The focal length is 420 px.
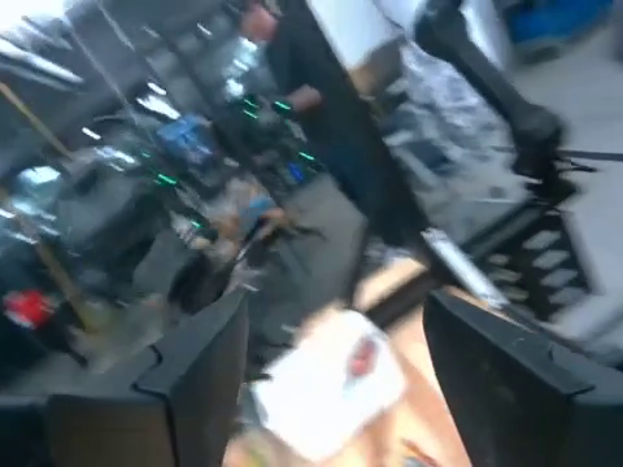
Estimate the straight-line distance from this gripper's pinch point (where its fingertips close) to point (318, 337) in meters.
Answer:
0.58

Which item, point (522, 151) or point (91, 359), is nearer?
point (522, 151)

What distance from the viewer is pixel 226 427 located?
0.278 feet

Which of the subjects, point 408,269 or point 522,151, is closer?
point 522,151

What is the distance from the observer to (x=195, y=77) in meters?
3.13

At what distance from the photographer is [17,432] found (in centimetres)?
3.4

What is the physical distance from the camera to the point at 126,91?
312.6 cm

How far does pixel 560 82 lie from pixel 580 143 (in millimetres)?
1432

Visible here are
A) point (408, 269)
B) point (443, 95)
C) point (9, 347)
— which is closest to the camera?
point (408, 269)

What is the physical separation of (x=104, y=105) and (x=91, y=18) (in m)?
0.60

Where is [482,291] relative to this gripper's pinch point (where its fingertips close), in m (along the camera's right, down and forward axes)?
(0.252, 0.068, 0.533)

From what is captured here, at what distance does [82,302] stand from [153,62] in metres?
2.14

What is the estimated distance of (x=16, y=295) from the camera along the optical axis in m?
3.53

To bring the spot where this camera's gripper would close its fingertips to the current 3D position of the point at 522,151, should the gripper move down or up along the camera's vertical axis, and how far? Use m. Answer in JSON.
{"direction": "up", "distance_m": 0.161}

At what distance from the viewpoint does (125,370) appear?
0.06 metres

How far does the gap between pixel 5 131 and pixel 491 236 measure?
3764mm

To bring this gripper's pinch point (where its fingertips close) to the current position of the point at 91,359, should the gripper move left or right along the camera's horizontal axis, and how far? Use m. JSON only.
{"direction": "left", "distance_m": 2.018}

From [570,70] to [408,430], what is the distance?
449.3 cm

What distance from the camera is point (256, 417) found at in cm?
63.2

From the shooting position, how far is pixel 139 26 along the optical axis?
9.850ft

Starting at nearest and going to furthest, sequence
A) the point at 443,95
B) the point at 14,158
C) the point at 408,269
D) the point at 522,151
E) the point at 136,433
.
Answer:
the point at 136,433
the point at 522,151
the point at 408,269
the point at 443,95
the point at 14,158

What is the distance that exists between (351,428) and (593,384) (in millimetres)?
559

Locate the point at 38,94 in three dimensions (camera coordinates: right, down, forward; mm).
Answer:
(-2056, -1050, 3102)

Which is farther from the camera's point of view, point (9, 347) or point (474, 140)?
point (9, 347)

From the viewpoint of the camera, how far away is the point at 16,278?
3.50 m

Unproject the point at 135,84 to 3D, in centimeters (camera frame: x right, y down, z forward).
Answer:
(-132.0, -111.5, 312.1)

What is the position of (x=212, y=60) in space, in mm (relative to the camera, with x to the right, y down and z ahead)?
(-740, -1290, 3115)
